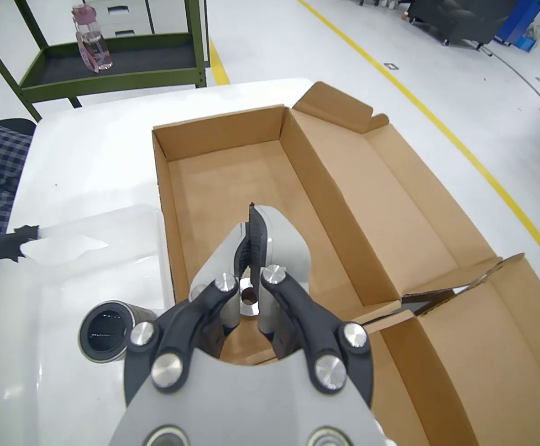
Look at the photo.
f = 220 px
does the spot at pixel (196, 132) exceed 20 centimetres in distance from the camera
Yes.
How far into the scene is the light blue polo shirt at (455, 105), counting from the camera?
No light blue polo shirt in this image.
What's the camera depth reading for the spot at pixel (281, 44)?
176.2 centimetres.
